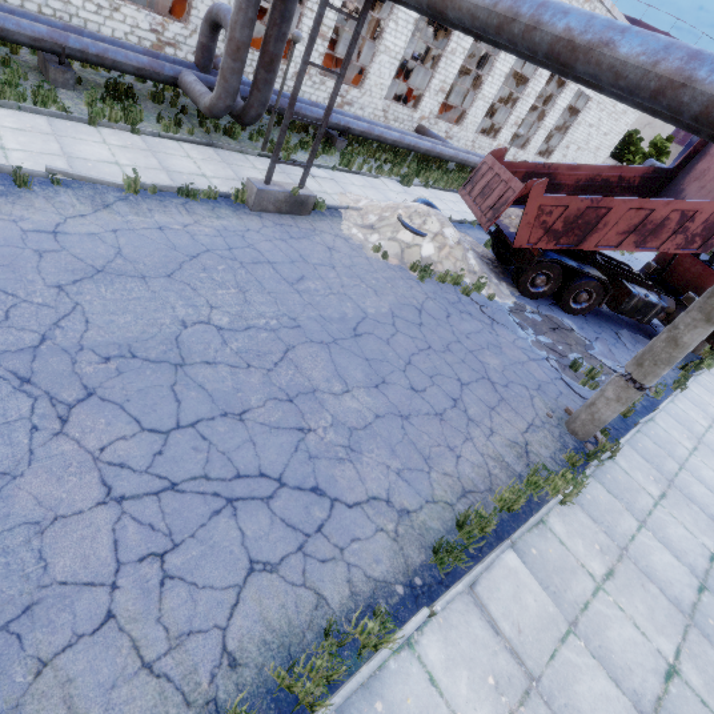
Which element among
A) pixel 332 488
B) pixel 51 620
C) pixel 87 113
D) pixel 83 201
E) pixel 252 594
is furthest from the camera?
pixel 87 113

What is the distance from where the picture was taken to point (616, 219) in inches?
449

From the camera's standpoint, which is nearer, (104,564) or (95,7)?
(104,564)

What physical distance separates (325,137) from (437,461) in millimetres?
14906

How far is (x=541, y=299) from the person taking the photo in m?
13.6

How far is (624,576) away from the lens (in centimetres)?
633

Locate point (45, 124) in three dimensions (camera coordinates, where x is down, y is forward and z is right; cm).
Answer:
(-511, 870, -685)

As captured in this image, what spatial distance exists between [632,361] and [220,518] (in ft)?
23.2

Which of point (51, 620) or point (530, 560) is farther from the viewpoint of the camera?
point (530, 560)

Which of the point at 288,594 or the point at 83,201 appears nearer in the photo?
the point at 288,594

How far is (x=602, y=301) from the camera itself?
13327 mm

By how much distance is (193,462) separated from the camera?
468 cm

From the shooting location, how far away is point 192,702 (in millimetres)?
3328

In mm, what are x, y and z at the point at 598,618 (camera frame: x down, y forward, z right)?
(3177, 5604, 2934)

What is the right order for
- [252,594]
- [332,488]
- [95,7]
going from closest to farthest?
[252,594] < [332,488] < [95,7]

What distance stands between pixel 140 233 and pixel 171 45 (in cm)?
1226

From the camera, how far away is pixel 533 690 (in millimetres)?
4590

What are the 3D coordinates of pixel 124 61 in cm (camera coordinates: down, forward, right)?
(-803, 1076, -633)

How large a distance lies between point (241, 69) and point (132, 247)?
6.33 meters

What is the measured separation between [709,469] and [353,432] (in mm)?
8677

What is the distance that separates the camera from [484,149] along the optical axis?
98.5ft

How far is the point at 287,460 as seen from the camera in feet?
17.2

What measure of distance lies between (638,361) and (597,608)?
12.9ft
